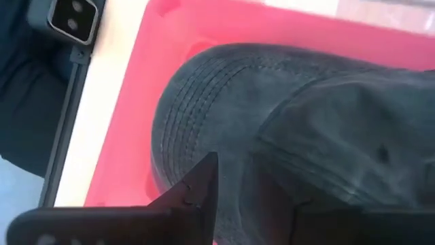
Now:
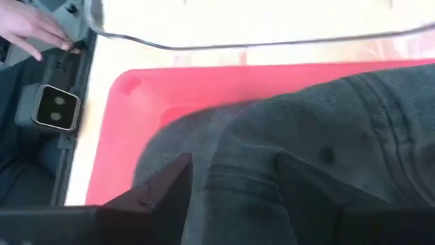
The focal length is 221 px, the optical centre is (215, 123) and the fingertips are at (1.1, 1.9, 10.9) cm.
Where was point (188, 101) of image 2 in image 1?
[222, 34]
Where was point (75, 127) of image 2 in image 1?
[91, 42]
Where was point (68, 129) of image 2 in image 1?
[85, 42]
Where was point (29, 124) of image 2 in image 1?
[43, 26]
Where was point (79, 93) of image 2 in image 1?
[98, 2]
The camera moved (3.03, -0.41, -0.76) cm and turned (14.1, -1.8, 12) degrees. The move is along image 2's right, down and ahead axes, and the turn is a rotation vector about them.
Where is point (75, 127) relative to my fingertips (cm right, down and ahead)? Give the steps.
Match in image 1: (91, 42)
Lens distortion: small
With the camera's turn undone = (91, 42) rotated by (-14.1, 1.8, -12) degrees = (97, 125)
Parallax in x = 97 - 75 = 22 px
Pixels from centre = 97 - 215 = -118 px
Depth = (focal length × move right - pixels from centre × move ahead) / parallax = (221 × 3.03 - (-118) × (-0.76)) / 22 = (669.63 - 89.68) / 22 = 579.95 / 22 = 26.4 cm
Right of the camera ≈ -16.9 cm
Down from the camera ≈ 0.4 cm
From the fingertips = (right, down, depth) - fingertips = (-16.9, 0.4, 26.4) - (1.1, 1.9, 10.9) = (-18.0, -1.5, 15.5) cm
Between the fingers? no
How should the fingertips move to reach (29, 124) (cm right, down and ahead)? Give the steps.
Match in image 1: (43, 26)
Lens distortion: small
With the camera's turn undone = (43, 26) rotated by (-14.1, 1.8, -12) degrees = (53, 120)
Parallax in x = 53 - 29 = 24 px
Pixels from centre = 53 - 215 = -162 px
Depth = (focal length × move right - pixels from centre × move ahead) / parallax = (221 × 3.03 - (-162) × (-0.76)) / 24 = (669.63 - 123.12) / 24 = 546.51 / 24 = 22.8 cm
Right of the camera ≈ -19.5 cm
Down from the camera ≈ 0.0 cm
From the fingertips = (right, down, depth) - fingertips = (-19.5, 0.0, 22.8) - (1.1, 1.9, 10.9) = (-20.6, -1.9, 11.9) cm
Between the fingers? no
